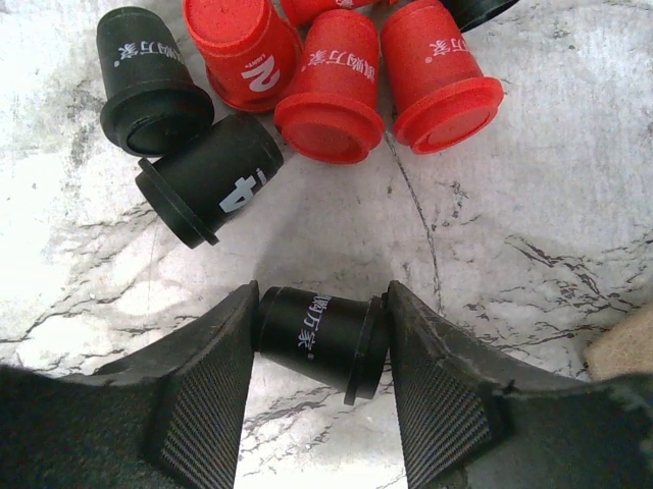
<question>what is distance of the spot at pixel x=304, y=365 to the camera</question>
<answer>About 12.8 centimetres.</answer>
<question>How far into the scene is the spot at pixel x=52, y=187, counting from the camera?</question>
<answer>About 15.6 centimetres.</answer>
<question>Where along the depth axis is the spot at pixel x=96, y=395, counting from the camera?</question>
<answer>About 4.3 centimetres.</answer>
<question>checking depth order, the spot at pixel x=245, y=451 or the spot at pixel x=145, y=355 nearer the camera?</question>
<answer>The spot at pixel x=145, y=355.</answer>
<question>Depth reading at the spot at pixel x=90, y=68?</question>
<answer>About 15.5 centimetres.</answer>
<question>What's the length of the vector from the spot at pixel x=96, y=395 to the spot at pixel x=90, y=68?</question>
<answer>About 15.7 centimetres.</answer>
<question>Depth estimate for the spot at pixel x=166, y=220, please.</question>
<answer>About 12.2 centimetres.</answer>
